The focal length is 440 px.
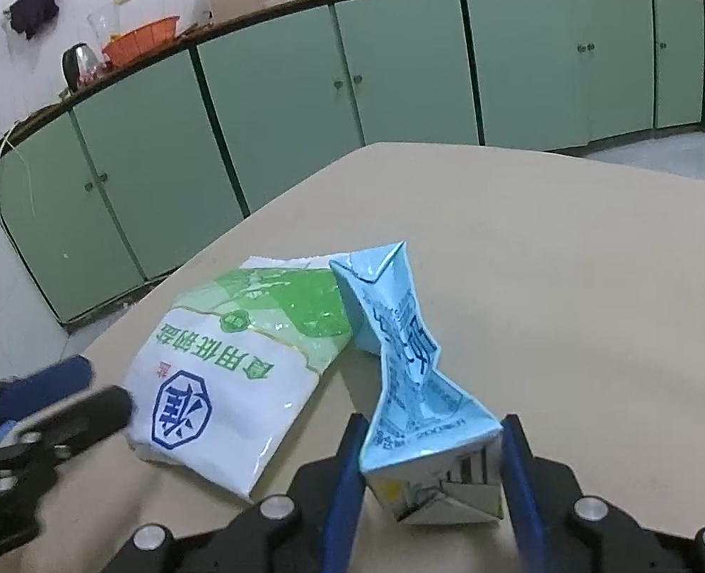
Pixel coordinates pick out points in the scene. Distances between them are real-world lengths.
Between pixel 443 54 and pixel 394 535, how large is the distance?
1.474 m

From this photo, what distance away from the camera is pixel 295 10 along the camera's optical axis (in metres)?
1.136

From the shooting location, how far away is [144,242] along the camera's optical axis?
1.422m

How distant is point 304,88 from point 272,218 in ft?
3.492

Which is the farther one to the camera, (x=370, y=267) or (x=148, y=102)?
(x=148, y=102)

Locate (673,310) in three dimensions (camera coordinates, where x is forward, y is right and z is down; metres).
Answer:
(0.175, 0.160, 0.009)

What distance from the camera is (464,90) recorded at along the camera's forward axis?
54.11 inches

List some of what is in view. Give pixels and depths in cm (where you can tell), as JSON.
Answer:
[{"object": "beige table", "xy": [681, 354], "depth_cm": 15.3}, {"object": "crumpled blue milk carton", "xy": [419, 383]}, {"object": "bag", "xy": [235, 383], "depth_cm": 18.4}]

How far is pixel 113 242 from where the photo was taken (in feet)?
4.532

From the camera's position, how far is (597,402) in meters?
0.150

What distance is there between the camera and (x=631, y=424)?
0.137 meters

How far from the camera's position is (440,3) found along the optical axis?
119.1 cm

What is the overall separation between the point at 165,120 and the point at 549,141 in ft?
4.583

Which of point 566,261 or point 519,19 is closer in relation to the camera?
point 566,261

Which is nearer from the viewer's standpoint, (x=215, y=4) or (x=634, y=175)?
(x=634, y=175)

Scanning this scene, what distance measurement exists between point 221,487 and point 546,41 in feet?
5.466

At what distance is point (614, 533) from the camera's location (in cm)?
5.7

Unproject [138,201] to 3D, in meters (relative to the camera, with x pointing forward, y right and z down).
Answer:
(1.340, -0.740, -0.293)
